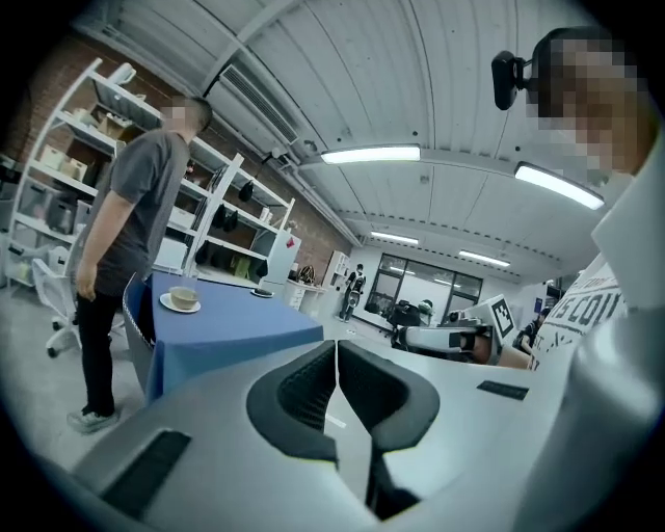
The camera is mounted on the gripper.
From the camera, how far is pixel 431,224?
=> That's 297.7 cm.
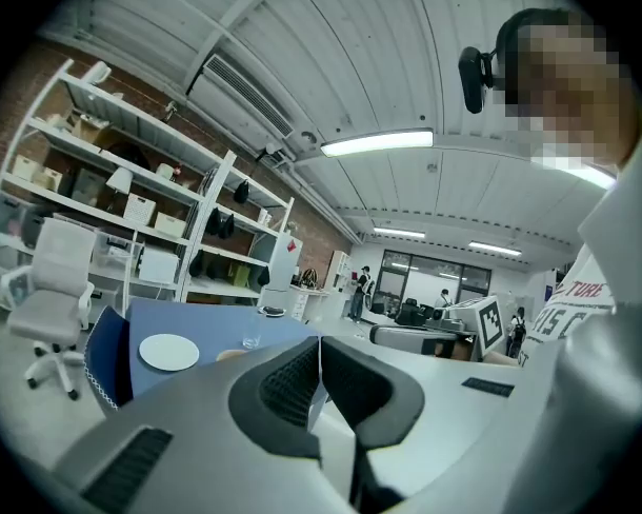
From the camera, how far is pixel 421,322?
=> That's 176.2 cm.
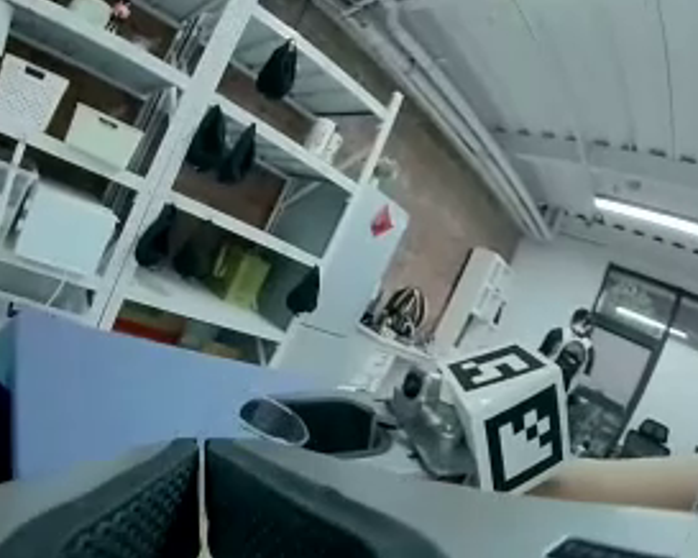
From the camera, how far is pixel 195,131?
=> That's 127.0 cm.
